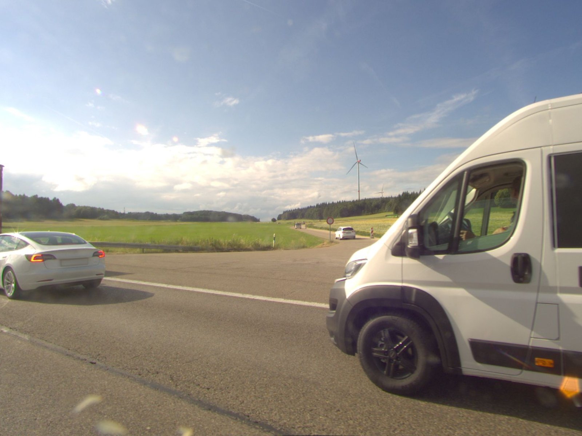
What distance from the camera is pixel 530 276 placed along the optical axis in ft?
8.15

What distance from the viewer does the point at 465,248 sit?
9.27 ft

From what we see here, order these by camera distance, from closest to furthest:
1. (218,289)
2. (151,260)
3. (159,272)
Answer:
1. (218,289)
2. (159,272)
3. (151,260)

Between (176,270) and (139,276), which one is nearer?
(139,276)

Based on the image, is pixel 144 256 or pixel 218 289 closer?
pixel 218 289

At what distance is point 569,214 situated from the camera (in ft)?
7.91

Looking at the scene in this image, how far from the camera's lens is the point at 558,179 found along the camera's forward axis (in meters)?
2.47

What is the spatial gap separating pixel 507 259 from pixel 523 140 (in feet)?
2.92

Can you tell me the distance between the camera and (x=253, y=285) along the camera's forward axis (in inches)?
374

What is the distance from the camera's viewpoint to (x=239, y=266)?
561 inches

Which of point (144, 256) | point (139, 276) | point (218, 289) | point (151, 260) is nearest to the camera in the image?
point (218, 289)

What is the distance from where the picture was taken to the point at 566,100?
2.54 metres

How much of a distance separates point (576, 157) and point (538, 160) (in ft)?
0.75

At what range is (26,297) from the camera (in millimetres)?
8254

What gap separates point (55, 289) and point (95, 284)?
92 cm

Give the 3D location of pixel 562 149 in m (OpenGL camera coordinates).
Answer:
(1.99, 0.48, -2.49)

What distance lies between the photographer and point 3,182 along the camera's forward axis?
15.4 metres

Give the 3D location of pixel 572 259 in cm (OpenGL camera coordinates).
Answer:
(198, -28, -238)

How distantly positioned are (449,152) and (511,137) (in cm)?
46

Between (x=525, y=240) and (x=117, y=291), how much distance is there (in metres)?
8.70

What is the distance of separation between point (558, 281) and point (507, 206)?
0.62 meters

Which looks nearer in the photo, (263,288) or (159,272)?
(263,288)

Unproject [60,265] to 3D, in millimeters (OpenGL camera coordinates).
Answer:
(-5118, -1019, -8302)
